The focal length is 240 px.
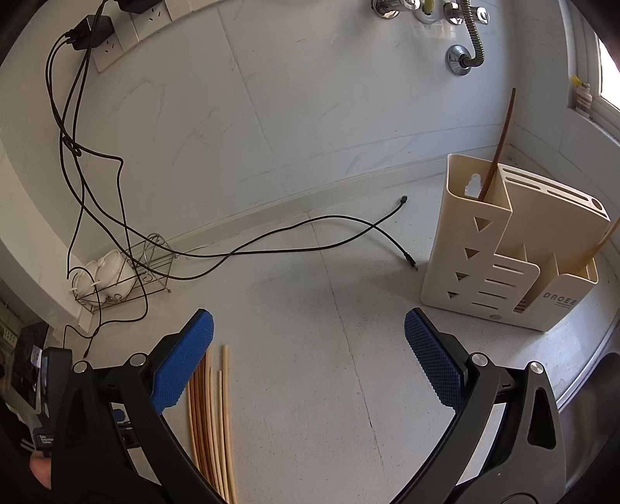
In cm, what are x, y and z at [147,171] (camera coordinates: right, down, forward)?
(-27.8, -12.8, 32.9)

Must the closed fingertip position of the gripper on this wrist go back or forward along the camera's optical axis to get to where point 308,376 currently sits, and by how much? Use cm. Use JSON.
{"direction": "forward", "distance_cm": 11.7}

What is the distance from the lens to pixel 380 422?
0.190 metres

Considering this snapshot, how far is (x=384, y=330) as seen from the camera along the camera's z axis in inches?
10.32

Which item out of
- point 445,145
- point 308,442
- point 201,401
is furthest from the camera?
point 445,145

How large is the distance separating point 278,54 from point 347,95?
4.93 inches

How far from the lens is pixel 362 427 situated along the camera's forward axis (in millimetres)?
190

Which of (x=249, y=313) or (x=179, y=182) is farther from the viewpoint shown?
(x=179, y=182)

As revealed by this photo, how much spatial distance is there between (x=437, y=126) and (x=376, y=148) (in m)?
0.141

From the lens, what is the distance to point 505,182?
0.148 m

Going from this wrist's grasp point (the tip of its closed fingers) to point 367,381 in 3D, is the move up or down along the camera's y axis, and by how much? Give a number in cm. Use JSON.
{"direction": "down", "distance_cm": 11.4}

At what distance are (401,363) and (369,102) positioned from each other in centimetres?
37.5

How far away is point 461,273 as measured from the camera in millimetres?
196

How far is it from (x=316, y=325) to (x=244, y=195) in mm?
259

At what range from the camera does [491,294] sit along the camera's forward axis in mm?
193

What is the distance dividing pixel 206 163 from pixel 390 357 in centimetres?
38.7

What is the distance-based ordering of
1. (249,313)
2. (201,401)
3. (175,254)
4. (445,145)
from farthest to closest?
1. (175,254)
2. (445,145)
3. (249,313)
4. (201,401)

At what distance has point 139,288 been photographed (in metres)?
0.412

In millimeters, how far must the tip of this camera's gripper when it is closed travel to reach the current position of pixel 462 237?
141

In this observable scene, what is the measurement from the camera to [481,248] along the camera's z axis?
0.540 ft

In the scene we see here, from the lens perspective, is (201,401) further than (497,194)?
Yes

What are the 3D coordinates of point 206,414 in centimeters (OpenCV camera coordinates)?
(-12.9, 21.4, 22.5)

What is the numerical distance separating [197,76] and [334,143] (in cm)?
24.6

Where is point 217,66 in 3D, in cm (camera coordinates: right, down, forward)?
(-12.7, -25.0, 24.7)

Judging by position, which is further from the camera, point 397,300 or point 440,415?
point 397,300

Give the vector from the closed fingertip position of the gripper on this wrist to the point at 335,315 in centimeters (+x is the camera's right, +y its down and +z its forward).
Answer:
(3.4, 5.3, 16.4)

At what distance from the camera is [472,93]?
0.315 meters
